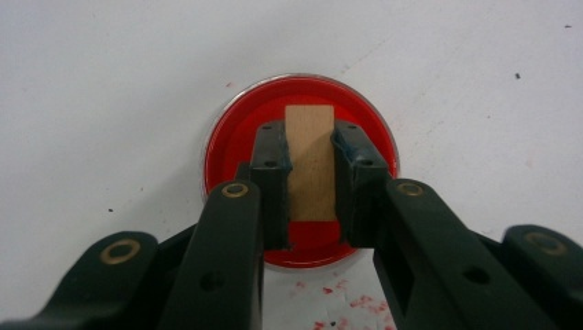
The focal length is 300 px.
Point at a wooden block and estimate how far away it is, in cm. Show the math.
Location: (308, 118)
Endpoints: (309, 106), (311, 220)
Apparent span = √((311 − 309)² + (220 − 106)²) = 114 px
True span ≈ 3.9 cm
Depth = focal length × true span / apparent span = 300 × 3.9 / 114 = 10.3 cm
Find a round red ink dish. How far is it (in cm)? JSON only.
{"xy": [256, 107], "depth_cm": 12.2}
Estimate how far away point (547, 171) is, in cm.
13.4
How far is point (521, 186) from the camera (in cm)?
13.3
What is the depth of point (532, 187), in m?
0.13
